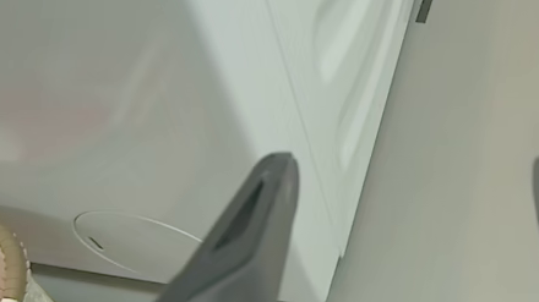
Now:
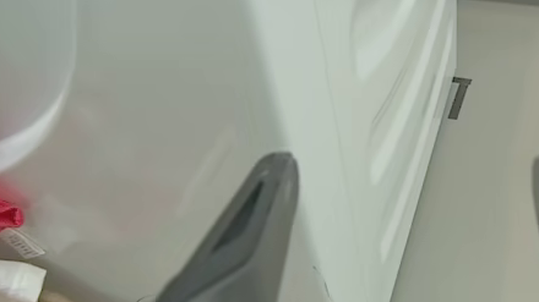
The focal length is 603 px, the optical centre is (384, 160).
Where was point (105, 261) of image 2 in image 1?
[30, 176]
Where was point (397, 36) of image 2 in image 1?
out of view
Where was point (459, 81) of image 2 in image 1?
out of view
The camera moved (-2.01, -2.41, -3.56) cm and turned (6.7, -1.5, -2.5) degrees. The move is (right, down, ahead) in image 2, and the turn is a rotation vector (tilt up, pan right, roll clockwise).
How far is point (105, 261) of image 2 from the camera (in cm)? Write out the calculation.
In image 1: (30, 176)
Lens distortion: small
Corrected for the turn = (30, 176) rotated by (-6.7, 1.5, 2.5) degrees = (46, 231)
Shift in x = 46 - 105 = -59 px
Pixels from centre = 46 - 384 = -338 px
Depth = (focal length * move right - pixels from centre * move ahead) / shift = (603 * (-2.01) - (-338) * (-3.56)) / (-59) = (-1212.03 - 1203.28) / (-59) = -2415.31 / (-59) = 40.9 cm
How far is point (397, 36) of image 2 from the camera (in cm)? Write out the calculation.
In image 1: out of view, so can't triangulate
Depth by eye ~ 47.0 cm
